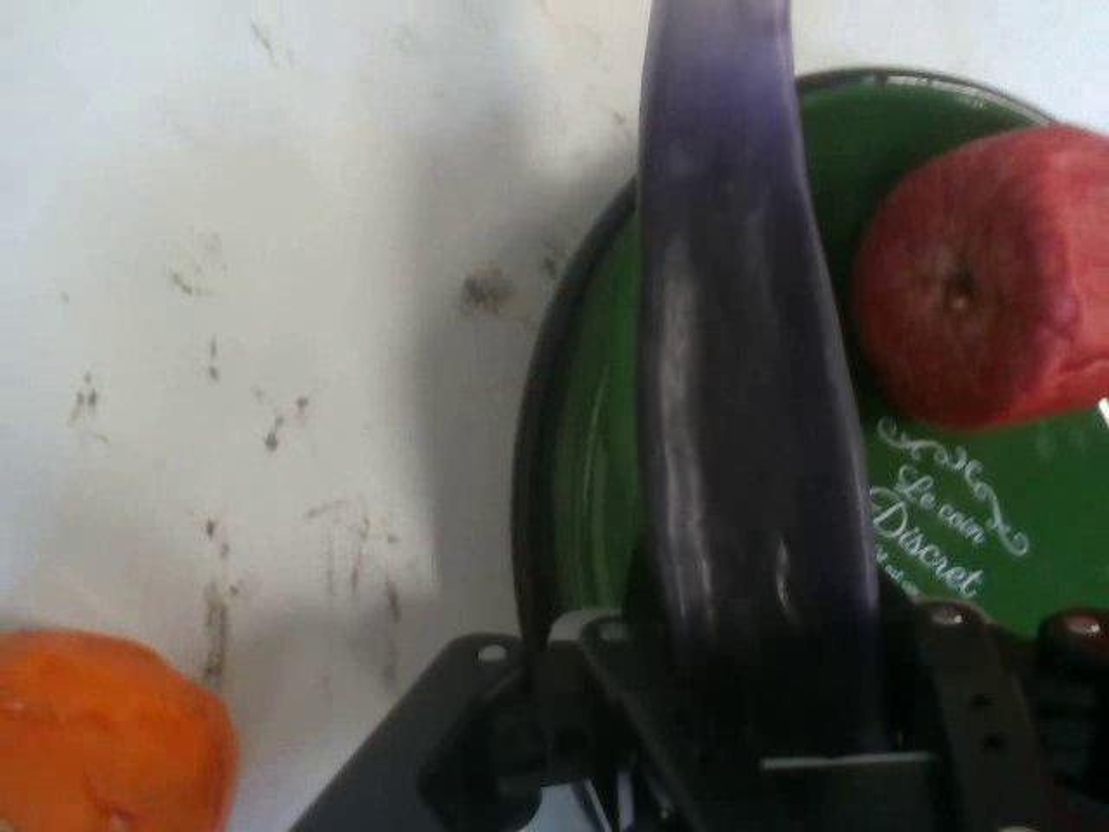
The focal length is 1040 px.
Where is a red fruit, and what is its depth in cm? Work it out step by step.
Location: (979, 276)
Edges: (979, 139), (979, 429)
Size in the image = 429 - 139 = 290 px
Real size ≈ 5.9 cm
Distance = focal length · real size / size in the image = 1040 · 5.9 / 290 = 21.2 cm
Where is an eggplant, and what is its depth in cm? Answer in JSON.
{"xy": [744, 434], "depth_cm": 15.7}
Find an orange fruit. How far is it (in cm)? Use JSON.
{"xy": [104, 737], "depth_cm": 15.7}
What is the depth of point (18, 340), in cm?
20.0
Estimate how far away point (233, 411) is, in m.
0.212
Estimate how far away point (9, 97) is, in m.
0.208
